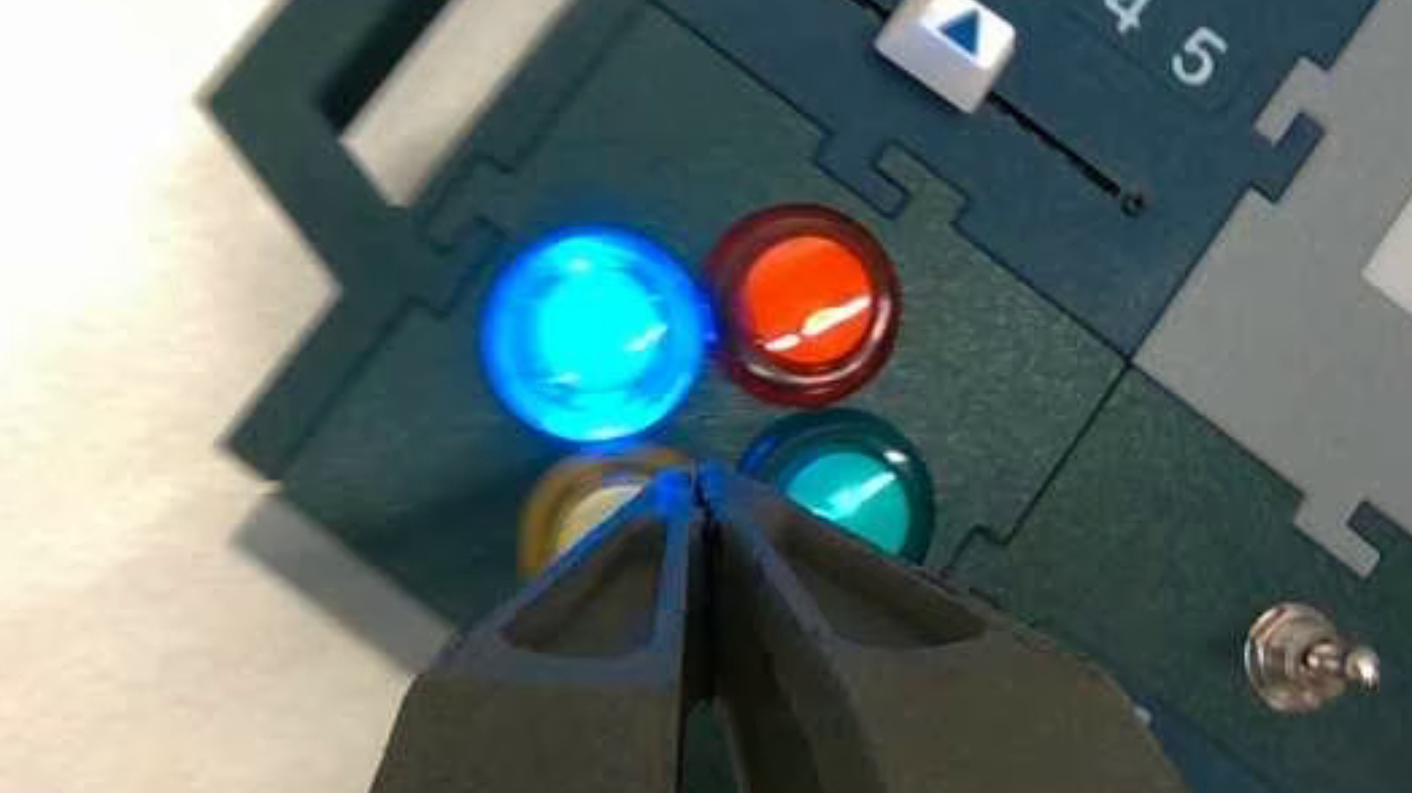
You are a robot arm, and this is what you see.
[INFO] the blue button located at (595, 322) measured width (centimetres): 3.5
